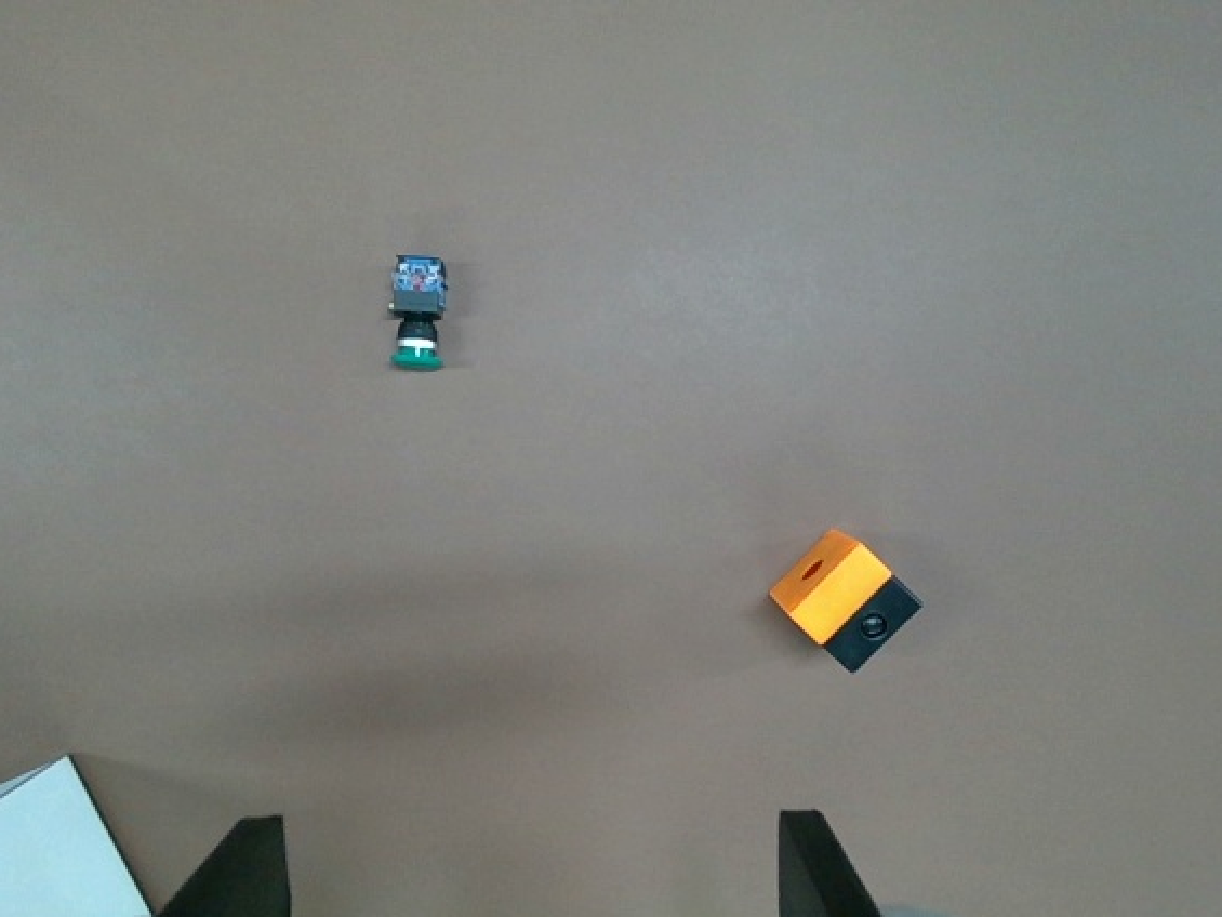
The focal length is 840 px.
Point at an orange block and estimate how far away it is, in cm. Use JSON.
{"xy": [835, 574], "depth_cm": 58.5}
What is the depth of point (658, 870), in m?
0.696
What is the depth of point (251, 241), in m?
0.631
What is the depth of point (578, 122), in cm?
61.5
